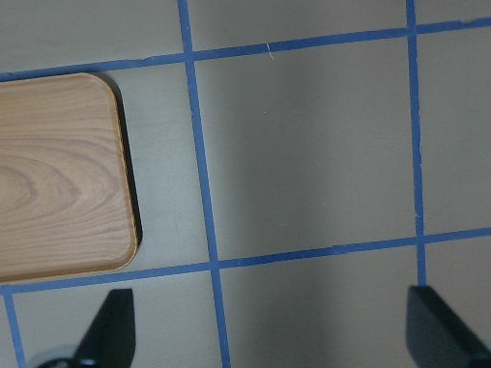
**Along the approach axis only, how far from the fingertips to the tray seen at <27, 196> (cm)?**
33.4 centimetres

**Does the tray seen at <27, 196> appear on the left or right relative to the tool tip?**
left

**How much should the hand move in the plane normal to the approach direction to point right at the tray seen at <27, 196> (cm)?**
left 24.1 centimetres, then down 4.3 centimetres

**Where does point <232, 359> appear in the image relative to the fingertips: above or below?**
below

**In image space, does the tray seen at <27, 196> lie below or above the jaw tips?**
above

